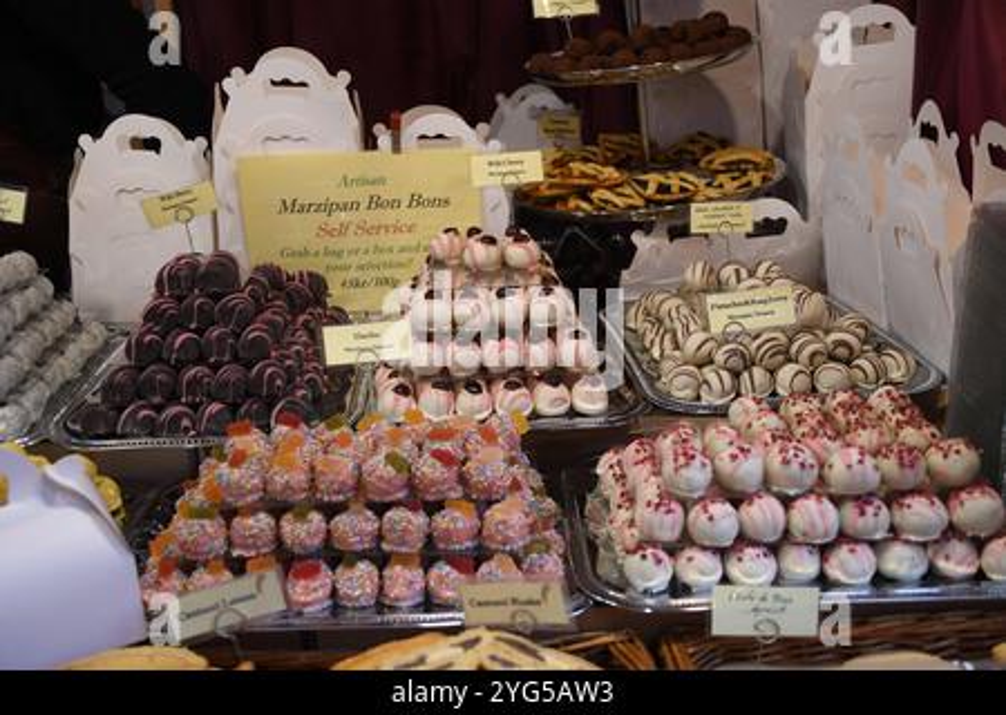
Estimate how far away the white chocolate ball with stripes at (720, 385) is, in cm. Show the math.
Edge pixels: (713, 365), (713, 404)
Physical size ≈ 7.3 cm
Apparent size = 404 - 365 = 39 px
Focal length ≈ 1120 px
Depth = focal length * physical size / apparent size = 1120 * 7.3 / 39 = 209.6 cm
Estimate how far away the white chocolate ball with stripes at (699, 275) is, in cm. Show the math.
Edge pixels: (684, 276), (718, 276)
Physical size ≈ 7.2 cm
Apparent size = 718 - 684 = 34 px
Depth = focal length * physical size / apparent size = 1120 * 7.2 / 34 = 237.2 cm
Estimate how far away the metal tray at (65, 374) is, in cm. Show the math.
Edge pixels: (111, 327), (1, 440)
Physical size ≈ 30.5 cm
Apparent size = sqrt((111 - 1)^2 + (440 - 327)^2) = 158 px
Depth = focal length * physical size / apparent size = 1120 * 30.5 / 158 = 216.2 cm
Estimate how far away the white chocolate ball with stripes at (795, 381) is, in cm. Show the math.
Edge pixels: (774, 379), (812, 379)
Physical size ≈ 6.9 cm
Apparent size = 812 - 774 = 38 px
Depth = focal length * physical size / apparent size = 1120 * 6.9 / 38 = 203.4 cm
